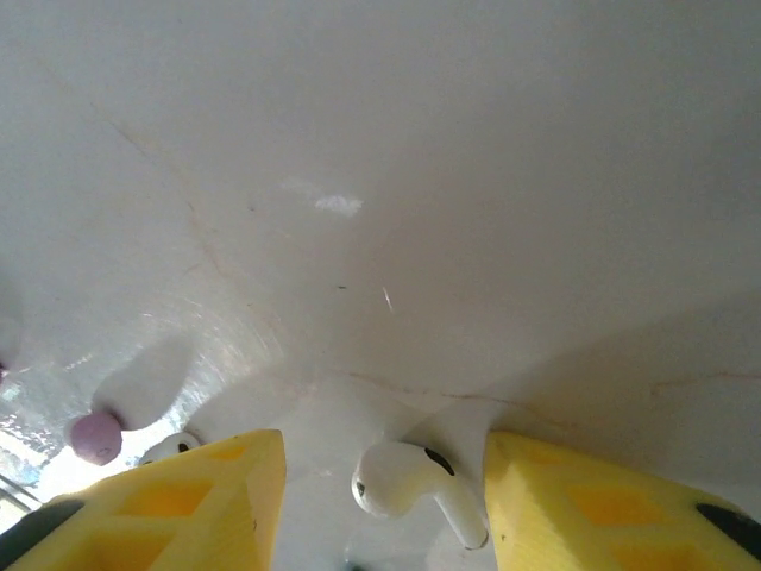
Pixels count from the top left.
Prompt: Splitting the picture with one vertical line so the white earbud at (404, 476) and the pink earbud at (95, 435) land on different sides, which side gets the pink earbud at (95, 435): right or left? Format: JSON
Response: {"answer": "left"}

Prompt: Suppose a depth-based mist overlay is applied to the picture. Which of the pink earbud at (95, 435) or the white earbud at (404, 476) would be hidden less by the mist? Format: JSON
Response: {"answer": "the white earbud"}

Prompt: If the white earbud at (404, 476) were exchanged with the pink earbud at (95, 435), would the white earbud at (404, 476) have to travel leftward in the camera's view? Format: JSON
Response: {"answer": "yes"}

